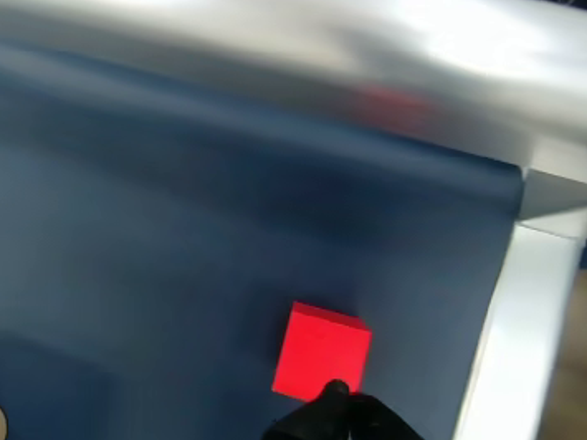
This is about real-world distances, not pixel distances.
- How far is the spot at (240, 404) to the spot at (276, 247)?
- 0.045 meters
- How far is the spot at (27, 348) to the spot at (419, 260)?
- 0.113 meters
- How far is the spot at (53, 177) to the spot at (45, 422)?
- 0.071 meters
